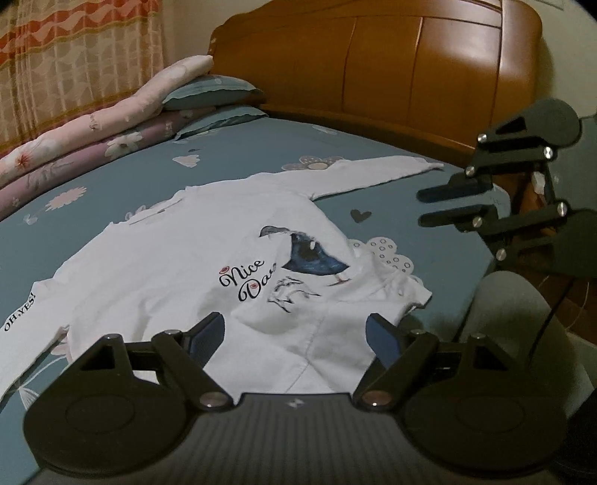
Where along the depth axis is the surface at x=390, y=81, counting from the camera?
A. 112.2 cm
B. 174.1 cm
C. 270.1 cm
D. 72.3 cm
D.
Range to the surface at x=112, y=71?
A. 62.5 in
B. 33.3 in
A.
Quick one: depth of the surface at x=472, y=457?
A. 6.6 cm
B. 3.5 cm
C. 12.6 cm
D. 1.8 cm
B.
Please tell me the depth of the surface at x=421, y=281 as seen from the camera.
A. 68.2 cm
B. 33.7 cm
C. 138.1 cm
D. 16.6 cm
B.
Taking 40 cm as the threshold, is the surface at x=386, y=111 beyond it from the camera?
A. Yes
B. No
A.
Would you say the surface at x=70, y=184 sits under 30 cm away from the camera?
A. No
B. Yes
A.
